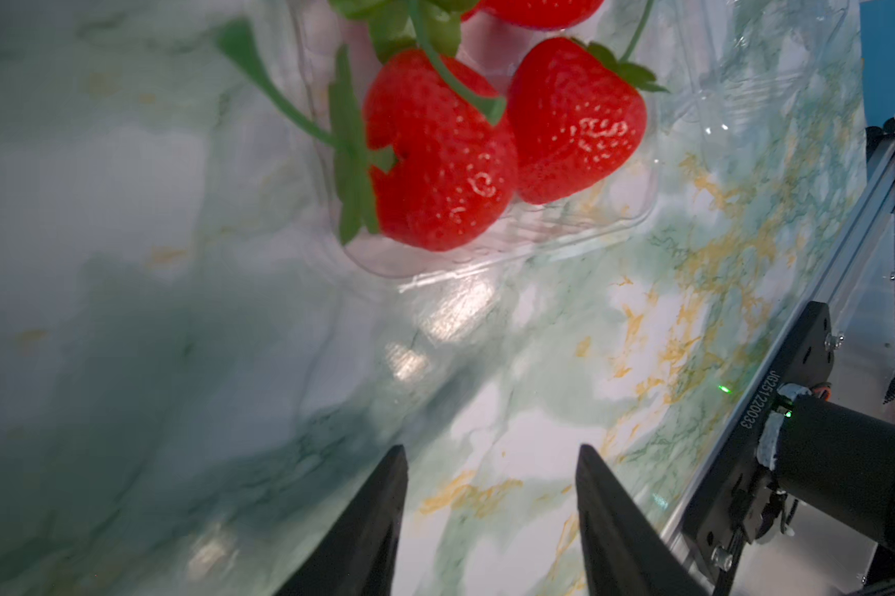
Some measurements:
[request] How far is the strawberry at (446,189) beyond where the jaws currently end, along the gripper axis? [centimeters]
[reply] Along the gripper's pointing direction, the strawberry at (446,189) lies ahead of the fingertips by 1.1 cm.
